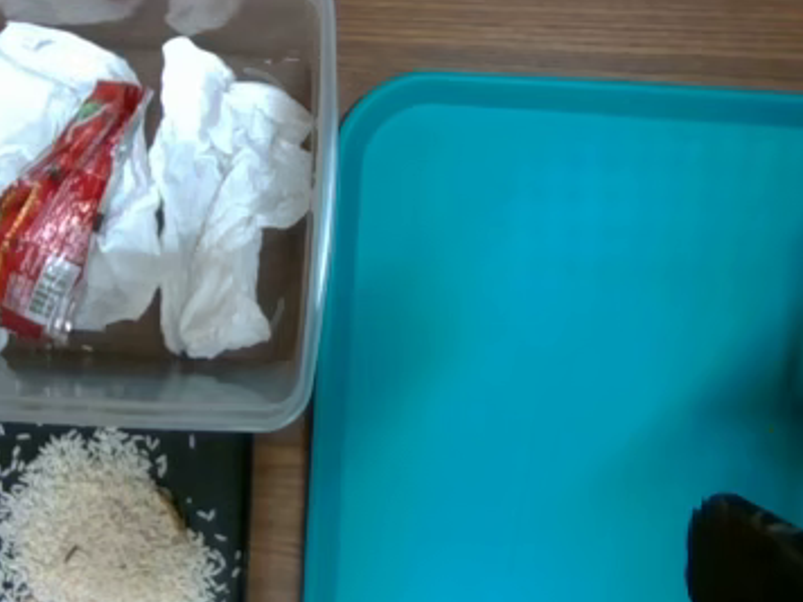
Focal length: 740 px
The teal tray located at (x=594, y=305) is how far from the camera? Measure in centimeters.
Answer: 37.8
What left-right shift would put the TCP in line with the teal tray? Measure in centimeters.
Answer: right by 13.0
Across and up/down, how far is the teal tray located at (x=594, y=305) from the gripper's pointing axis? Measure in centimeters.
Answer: right by 13.0, then down by 11.4
